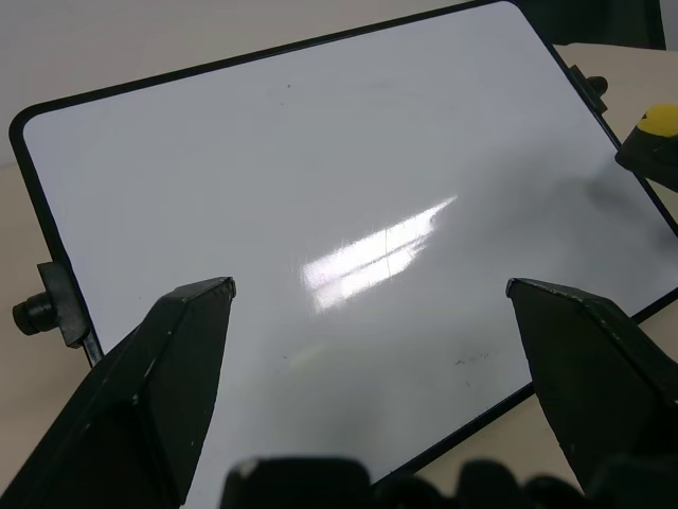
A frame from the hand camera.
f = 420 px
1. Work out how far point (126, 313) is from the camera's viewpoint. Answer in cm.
Around 15.6 centimeters.
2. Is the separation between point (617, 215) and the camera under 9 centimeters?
No.
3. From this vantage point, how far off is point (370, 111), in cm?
Around 21.1 centimeters.
